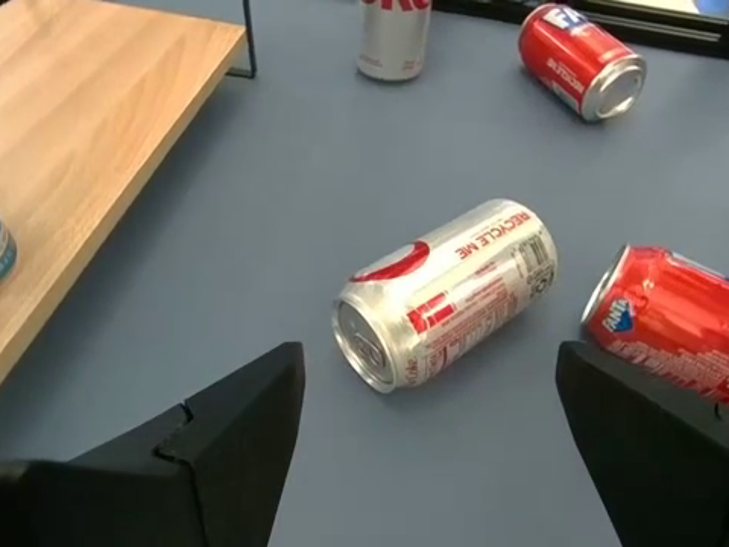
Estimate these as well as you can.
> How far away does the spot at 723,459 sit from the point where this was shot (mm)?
58 mm
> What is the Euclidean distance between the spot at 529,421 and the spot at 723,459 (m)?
0.208 m
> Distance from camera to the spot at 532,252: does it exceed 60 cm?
no
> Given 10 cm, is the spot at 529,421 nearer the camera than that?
no
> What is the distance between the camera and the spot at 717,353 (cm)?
23.2 cm
